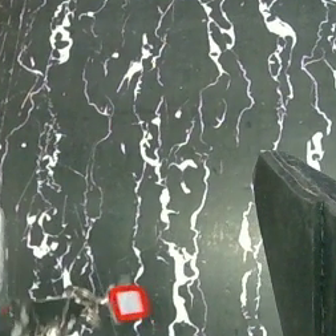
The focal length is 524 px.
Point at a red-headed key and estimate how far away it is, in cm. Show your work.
Pixel: (127, 303)
Edges: (108, 303), (150, 303)
Apparent size = 150 - 108 = 42 px
Real size ≈ 3.5 cm
Distance = focal length * real size / apparent size = 524 * 3.5 / 42 = 43.7 cm
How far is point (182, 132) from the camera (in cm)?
47.3
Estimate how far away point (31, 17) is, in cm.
56.4
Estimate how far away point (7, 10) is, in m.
0.58
